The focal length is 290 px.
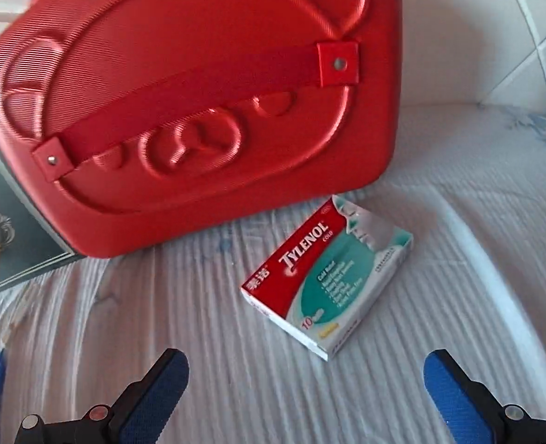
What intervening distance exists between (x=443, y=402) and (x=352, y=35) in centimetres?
17.9

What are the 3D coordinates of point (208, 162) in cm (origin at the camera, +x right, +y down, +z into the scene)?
(-4.1, -3.8, 17.5)

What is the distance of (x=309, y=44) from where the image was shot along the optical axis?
13.4 centimetres

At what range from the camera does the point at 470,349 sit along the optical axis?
133 mm

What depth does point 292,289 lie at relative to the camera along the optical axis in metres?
0.17

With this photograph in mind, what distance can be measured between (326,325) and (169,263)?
0.466ft

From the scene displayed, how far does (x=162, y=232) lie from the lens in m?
0.21

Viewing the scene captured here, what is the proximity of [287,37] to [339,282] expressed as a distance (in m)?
0.14

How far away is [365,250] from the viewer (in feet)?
0.59

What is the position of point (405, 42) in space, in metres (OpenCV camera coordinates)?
(0.159, -0.242, 0.290)

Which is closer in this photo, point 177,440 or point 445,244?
point 177,440

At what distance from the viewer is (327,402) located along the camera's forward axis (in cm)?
13.5

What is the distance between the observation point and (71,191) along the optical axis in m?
0.16

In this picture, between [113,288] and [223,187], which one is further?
[113,288]

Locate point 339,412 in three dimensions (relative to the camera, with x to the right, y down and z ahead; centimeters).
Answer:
(3.5, 10.4, 12.9)

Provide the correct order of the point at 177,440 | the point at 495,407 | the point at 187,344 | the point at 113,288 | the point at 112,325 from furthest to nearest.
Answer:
1. the point at 113,288
2. the point at 112,325
3. the point at 187,344
4. the point at 177,440
5. the point at 495,407

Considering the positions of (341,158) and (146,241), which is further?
(146,241)

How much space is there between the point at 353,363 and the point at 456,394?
89 millimetres

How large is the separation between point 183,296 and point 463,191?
10.25 inches

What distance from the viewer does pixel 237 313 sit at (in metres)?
0.18

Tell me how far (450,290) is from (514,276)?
0.206 feet

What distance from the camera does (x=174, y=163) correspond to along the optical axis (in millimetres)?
171

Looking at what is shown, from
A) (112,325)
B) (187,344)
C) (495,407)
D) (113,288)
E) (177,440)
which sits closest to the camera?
(495,407)
